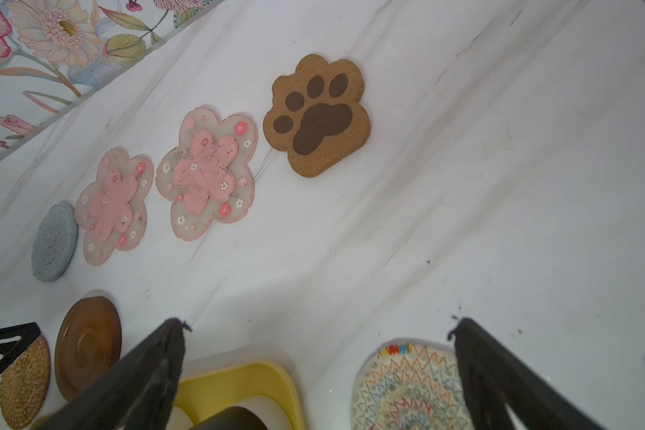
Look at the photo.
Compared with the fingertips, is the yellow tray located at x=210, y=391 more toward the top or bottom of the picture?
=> The yellow tray located at x=210, y=391 is nearer the bottom of the picture than the fingertips.
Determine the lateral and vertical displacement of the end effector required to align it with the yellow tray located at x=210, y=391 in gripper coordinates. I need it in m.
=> It's 0.098 m left and 0.201 m down in the gripper's frame.
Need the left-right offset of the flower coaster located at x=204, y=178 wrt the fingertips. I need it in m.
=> Looks like 0.129 m left.
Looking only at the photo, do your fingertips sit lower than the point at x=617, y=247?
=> Yes.
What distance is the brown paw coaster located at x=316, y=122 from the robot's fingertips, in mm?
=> Close to 215 mm.
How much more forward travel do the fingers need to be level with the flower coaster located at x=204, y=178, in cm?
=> 23.4 cm or so.
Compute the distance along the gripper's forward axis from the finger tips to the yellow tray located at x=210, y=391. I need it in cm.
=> 8.8 cm ahead.
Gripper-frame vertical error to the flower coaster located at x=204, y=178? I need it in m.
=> The gripper should go 0.061 m down.
